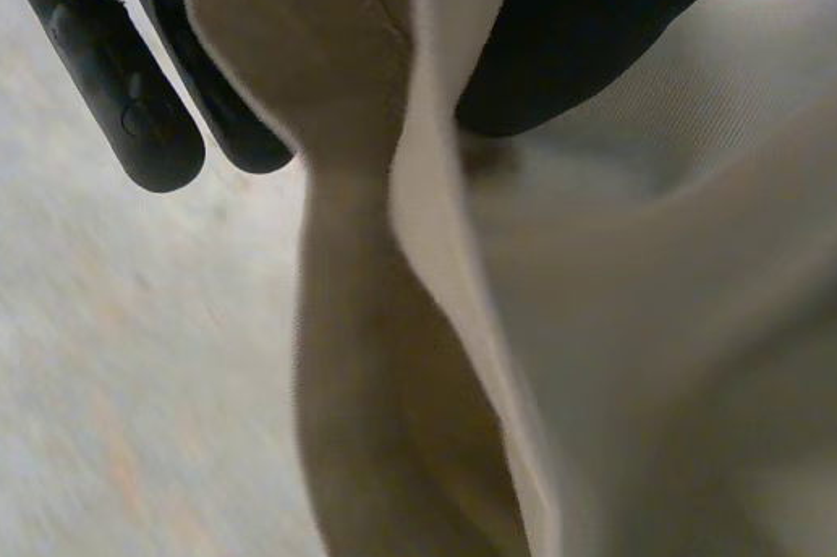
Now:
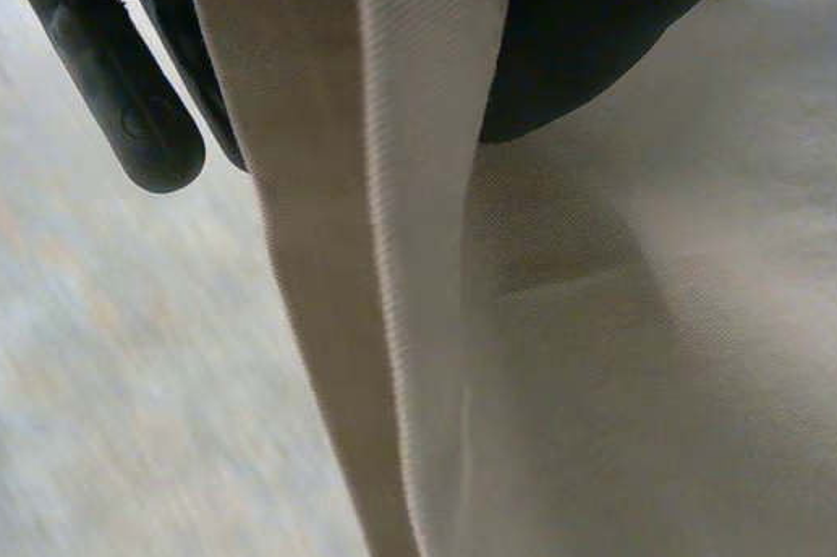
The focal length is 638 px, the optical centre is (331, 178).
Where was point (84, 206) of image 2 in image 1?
[227, 454]
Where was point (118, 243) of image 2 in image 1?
[270, 510]
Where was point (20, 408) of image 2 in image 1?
out of view
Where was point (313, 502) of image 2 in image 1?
out of view
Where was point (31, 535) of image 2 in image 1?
out of view
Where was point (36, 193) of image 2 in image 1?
[168, 435]
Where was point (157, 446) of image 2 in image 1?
out of view
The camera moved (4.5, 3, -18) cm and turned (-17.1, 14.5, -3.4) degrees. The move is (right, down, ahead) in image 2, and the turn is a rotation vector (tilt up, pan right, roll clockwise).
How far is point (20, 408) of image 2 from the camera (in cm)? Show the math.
In image 1: out of view, so can't triangulate
Depth ~ 66.3 cm
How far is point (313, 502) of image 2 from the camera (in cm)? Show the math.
In image 1: out of view, so can't triangulate
Depth ~ 68.1 cm
